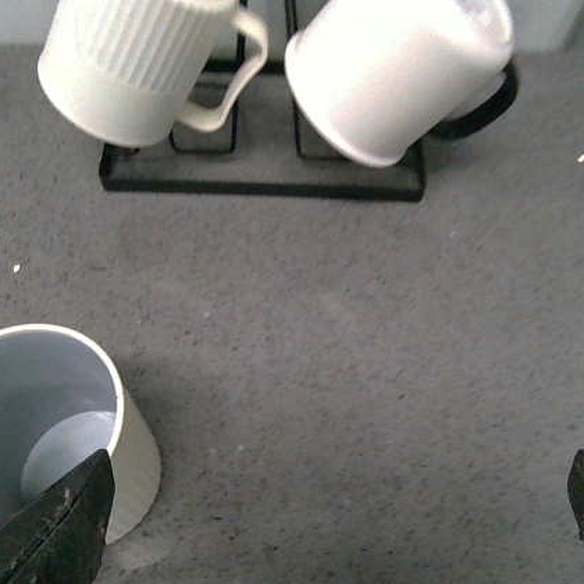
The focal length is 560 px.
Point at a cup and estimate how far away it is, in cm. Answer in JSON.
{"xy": [123, 61], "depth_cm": 27.5}
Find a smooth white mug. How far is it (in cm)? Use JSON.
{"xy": [376, 70], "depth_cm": 27.1}
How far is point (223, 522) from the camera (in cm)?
28.4
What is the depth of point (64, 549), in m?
0.080
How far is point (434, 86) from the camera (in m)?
0.273
